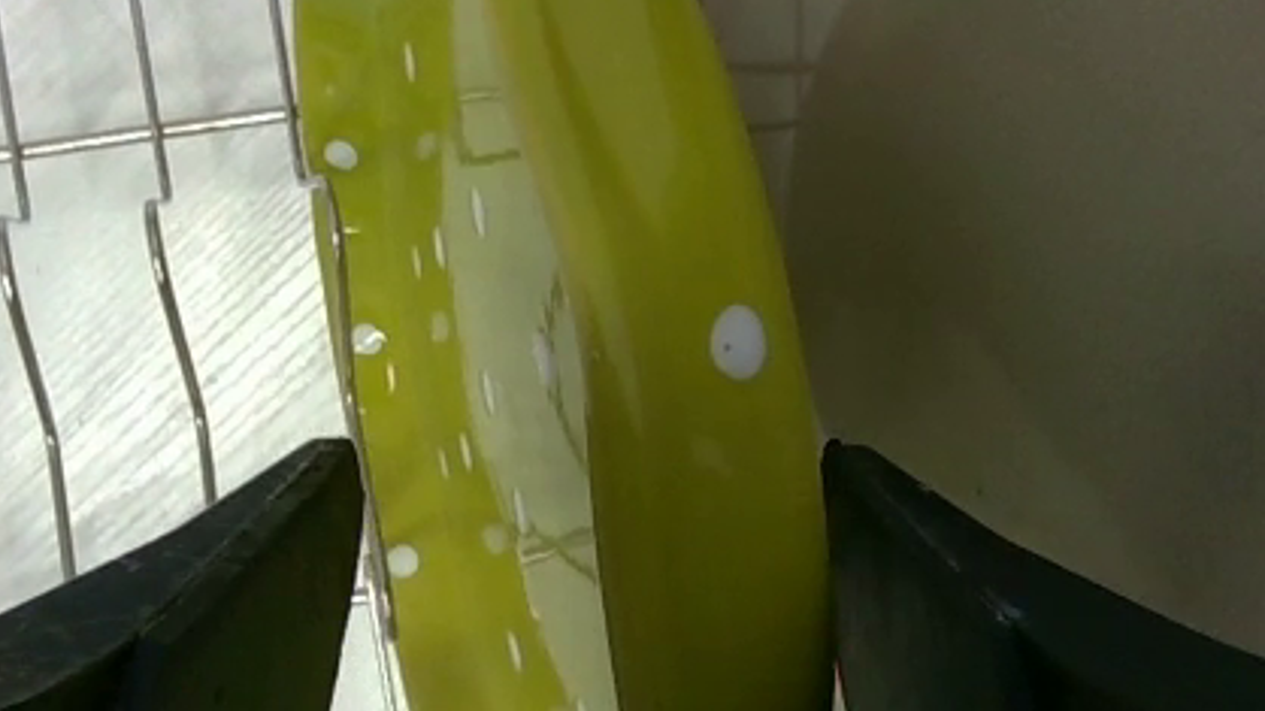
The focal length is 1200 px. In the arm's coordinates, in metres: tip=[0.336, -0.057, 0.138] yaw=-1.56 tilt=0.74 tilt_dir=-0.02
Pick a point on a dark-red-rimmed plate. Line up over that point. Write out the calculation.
Dark-red-rimmed plate: pixel (1075, 183)
Where the gripper would land: (582, 467)
Error right in the image ≈ 0.057 m
Error up in the image ≈ 0.035 m
Image right, in the arm's axes = (cos(yaw), sin(yaw)) = (cos(-1.56), sin(-1.56)) = (0.011, -1.000)
Image up, in the arm's axes = (-sin(yaw), cos(yaw)) = (1.000, 0.011)
Move = error right · image right + error up · image up = 0.057 · (0.011, -1.000) + 0.035 · (1.000, 0.011) = (0.036, -0.057) m
Goal = tip + move = (0.336, -0.057) + (0.036, -0.057) = (0.372, -0.114) m
Distance to move = √(0.036² + (-0.057)²) = 0.067 m
Already lined up (within 0.02 m)? 0.067 ≥ 0.02, so no
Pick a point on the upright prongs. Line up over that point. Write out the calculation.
Upright prongs: pixel (16, 219)
Where the gripper would land: (582, 467)
Error right in the image ≈ -0.132 m
Error up in the image ≈ 0.025 m
Image right, in the arm's axes = (cos(yaw), sin(yaw)) = (cos(-1.56), sin(-1.56)) = (0.011, -1.000)
Image up, in the arm's axes = (-sin(yaw), cos(yaw)) = (1.000, 0.011)
Move = error right · image right + error up · image up = -0.132 · (0.011, -1.000) + 0.025 · (1.000, 0.011) = (0.024, 0.132) m
Goal = tip + move = (0.336, -0.057) + (0.024, 0.132) = (0.360, 0.075) m
Distance to move = √(0.024² + 0.132²) = 0.134 m
Already lined up (within 0.02 m)? 0.134 ≥ 0.02, so no
